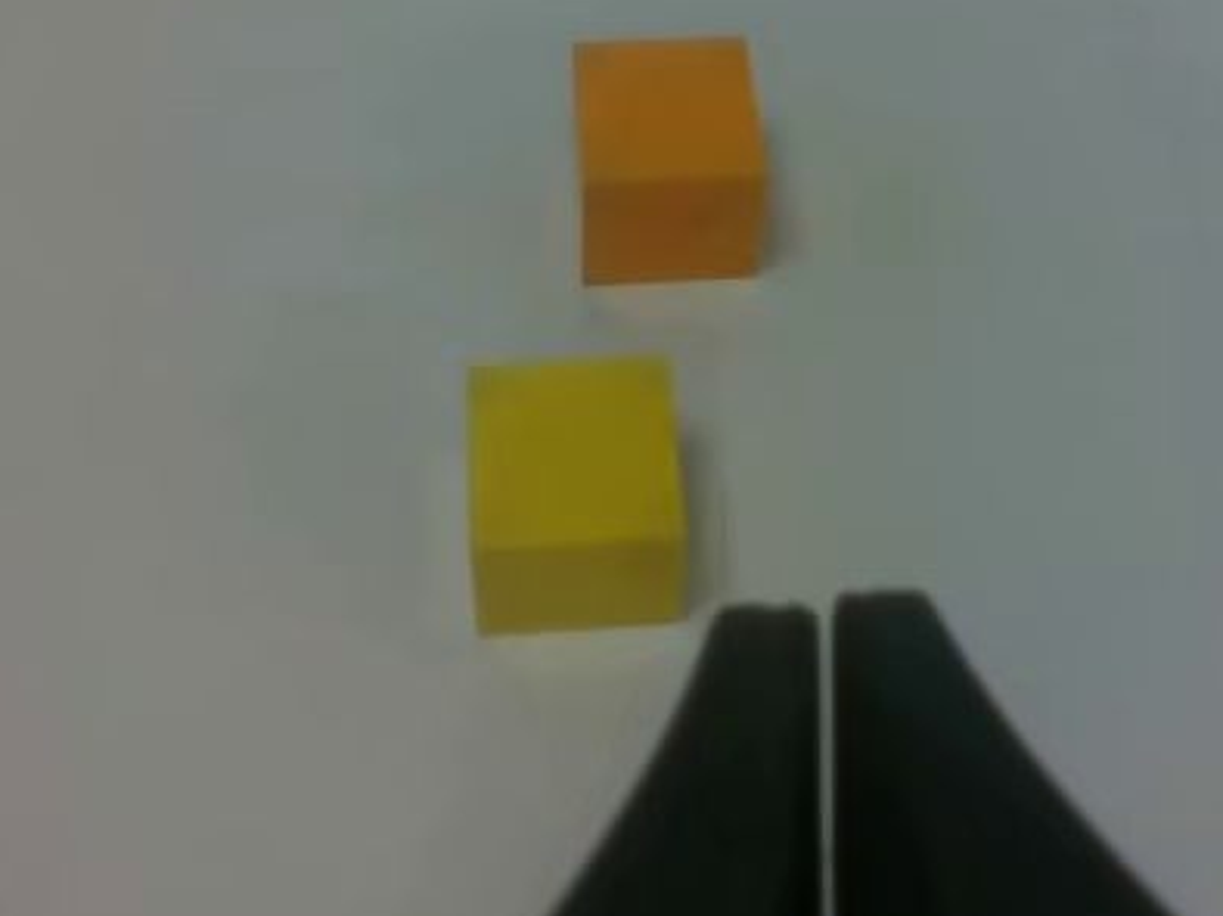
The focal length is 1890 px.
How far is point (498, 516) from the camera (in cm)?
35.2
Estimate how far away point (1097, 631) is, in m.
0.392
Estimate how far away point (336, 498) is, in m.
0.396
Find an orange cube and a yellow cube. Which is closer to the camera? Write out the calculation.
Orange cube: pixel (668, 153), depth ≈ 41.0 cm
Yellow cube: pixel (572, 492), depth ≈ 35.7 cm
Depths: 35.7 < 41.0
Closer: yellow cube
